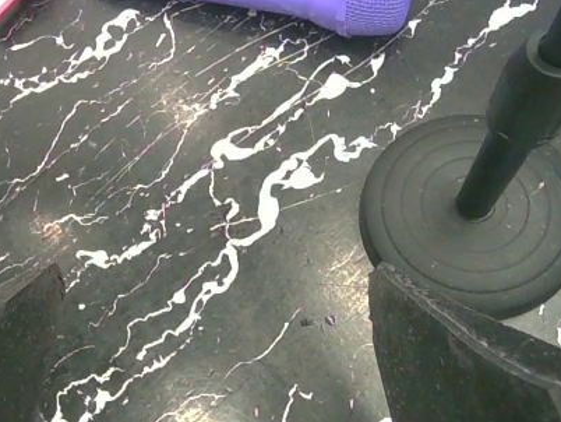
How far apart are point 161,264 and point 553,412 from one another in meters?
0.264

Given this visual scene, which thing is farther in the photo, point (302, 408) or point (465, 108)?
point (465, 108)

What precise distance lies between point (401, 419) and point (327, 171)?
8.11 inches

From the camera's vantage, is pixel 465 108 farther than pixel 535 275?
Yes

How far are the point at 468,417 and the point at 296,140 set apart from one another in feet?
0.813

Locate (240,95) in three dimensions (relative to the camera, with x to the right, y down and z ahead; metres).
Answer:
(-0.025, -0.072, 0.343)

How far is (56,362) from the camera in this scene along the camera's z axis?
30.2 cm

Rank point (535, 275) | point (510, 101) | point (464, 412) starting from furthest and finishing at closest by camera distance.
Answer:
1. point (535, 275)
2. point (510, 101)
3. point (464, 412)

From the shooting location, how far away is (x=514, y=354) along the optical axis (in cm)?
9.0

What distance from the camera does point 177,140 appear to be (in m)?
0.339

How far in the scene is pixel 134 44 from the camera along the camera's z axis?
367 millimetres

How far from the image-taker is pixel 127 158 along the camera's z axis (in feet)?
1.112

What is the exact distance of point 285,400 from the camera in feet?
0.928

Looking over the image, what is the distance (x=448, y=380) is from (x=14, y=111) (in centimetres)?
35.3

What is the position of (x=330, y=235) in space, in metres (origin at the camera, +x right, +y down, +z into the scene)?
(0.027, 0.013, 0.308)

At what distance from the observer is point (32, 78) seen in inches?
14.54

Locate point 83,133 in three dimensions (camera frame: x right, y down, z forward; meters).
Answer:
(-0.130, -0.051, 0.349)

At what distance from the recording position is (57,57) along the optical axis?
0.372m

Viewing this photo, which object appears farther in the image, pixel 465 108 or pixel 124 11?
pixel 124 11

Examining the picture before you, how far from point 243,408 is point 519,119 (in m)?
0.191

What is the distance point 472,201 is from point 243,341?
0.443ft

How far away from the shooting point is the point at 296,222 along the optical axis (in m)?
0.312

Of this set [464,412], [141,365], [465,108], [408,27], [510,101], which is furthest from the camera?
[408,27]
